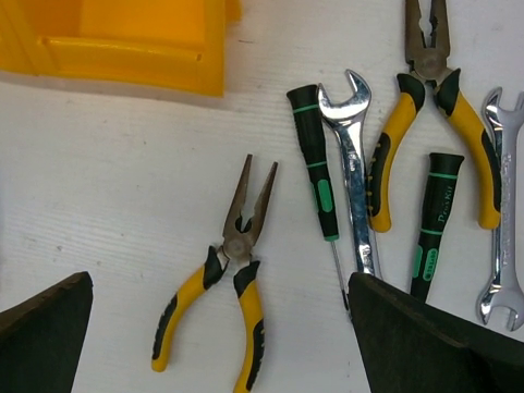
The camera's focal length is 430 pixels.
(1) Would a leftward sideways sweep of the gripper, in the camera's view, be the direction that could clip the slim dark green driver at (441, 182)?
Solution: No.
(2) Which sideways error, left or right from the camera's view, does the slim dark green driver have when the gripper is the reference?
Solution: Right.
